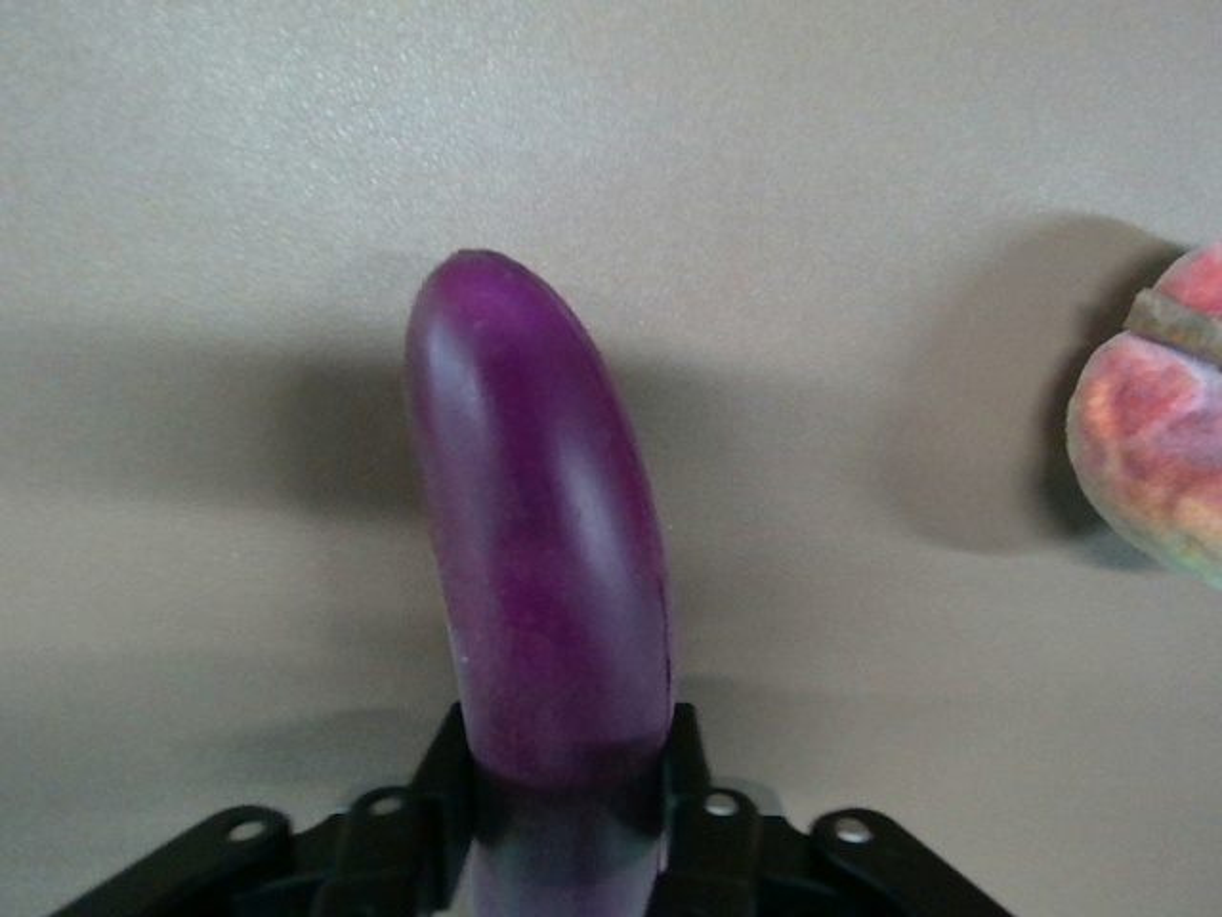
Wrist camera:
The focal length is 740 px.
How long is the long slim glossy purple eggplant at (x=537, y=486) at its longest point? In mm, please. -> That's around 87 millimeters.
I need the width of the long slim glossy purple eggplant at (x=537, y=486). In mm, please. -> Probably around 35 millimeters.
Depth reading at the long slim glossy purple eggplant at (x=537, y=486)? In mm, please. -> 107 millimeters.
